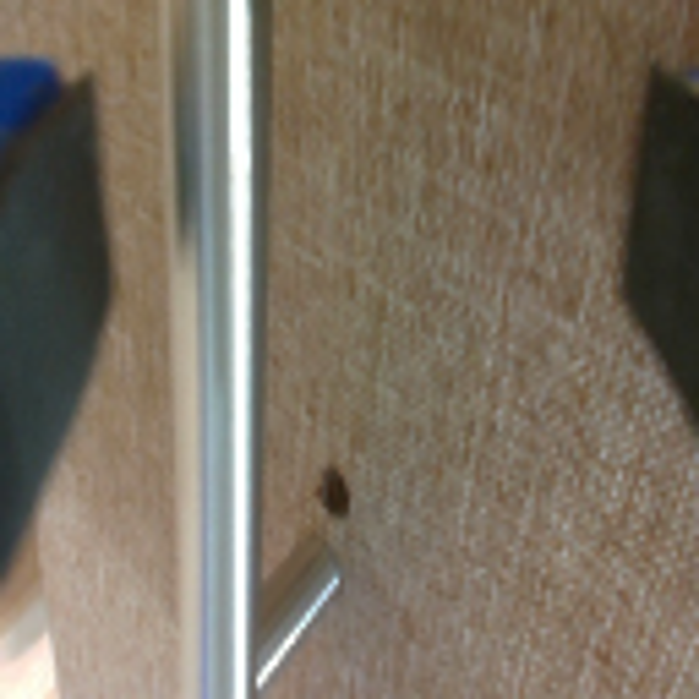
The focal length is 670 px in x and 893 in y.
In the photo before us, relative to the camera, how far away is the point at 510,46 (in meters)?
0.229
